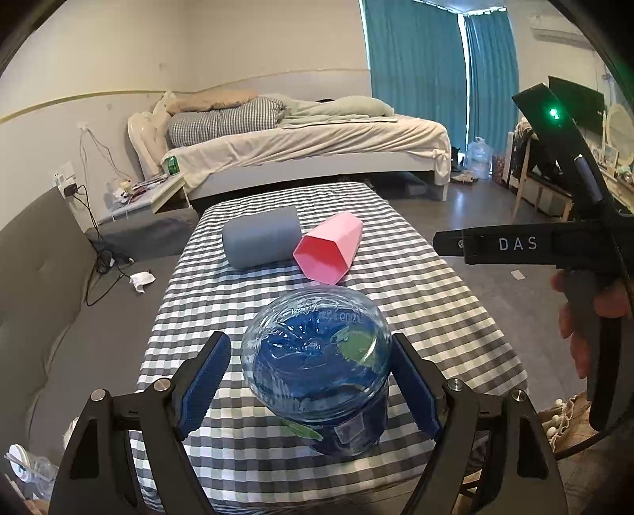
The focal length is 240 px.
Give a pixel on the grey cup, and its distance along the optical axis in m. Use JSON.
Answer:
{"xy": [260, 241], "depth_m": 0.300}

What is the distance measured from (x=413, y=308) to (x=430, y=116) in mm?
3445

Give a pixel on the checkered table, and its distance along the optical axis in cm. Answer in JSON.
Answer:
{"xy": [436, 317], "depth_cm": 23.2}

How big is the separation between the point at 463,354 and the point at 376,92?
10.484 feet

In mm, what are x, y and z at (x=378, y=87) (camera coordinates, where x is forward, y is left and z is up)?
(2279, -867, 2254)

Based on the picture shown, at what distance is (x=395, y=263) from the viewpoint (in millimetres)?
313

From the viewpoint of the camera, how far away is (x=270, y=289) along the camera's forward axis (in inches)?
11.71

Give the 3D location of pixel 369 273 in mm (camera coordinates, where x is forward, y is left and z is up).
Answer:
(303, -79, -2)

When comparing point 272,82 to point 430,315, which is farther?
point 272,82

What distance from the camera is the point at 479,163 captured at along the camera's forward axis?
2.02 m

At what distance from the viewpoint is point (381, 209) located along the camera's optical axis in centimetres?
44.2

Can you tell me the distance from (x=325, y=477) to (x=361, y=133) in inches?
62.76

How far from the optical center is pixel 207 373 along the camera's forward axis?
0.270 feet

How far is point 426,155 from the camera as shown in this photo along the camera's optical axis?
1378mm

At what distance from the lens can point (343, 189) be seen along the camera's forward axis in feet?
1.79

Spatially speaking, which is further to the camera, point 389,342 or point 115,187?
point 115,187

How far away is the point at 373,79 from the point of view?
7.246ft

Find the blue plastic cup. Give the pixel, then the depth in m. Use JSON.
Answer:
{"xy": [317, 380], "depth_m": 0.088}

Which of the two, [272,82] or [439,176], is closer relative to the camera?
[439,176]

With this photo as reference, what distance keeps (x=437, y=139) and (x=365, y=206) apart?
1.39 metres
